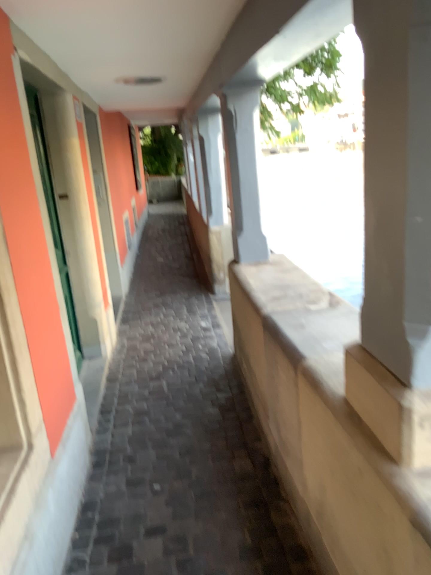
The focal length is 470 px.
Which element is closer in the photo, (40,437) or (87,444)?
(40,437)

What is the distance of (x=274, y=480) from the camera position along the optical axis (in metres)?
2.21

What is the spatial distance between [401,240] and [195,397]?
2.20 meters

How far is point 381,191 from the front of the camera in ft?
3.59

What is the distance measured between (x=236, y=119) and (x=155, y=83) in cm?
99

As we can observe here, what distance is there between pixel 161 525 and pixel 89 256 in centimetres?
214

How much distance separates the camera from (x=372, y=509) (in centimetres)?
118

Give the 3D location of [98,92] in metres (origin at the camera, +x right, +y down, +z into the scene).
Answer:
(-0.96, -1.57, 3.86)

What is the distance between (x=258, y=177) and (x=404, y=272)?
2.69m

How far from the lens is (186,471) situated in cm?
230

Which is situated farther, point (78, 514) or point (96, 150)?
point (96, 150)

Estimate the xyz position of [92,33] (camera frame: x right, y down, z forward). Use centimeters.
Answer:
(-60, -121, 227)

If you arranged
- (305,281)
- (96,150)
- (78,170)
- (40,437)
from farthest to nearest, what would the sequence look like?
(96,150) → (78,170) → (305,281) → (40,437)

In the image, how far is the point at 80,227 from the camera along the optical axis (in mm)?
3520

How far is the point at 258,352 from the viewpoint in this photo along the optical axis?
2.42m

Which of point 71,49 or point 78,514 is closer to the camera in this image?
point 78,514

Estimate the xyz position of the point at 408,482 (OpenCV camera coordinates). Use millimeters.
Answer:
(425, 435, 1049)

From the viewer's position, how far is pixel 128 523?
2.00m

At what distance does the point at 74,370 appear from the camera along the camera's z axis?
243 cm

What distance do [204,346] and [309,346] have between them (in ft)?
6.88

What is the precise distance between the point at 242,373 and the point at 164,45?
1.97 metres

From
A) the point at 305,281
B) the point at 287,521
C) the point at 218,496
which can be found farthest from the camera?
the point at 305,281

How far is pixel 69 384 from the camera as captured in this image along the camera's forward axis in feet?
7.40
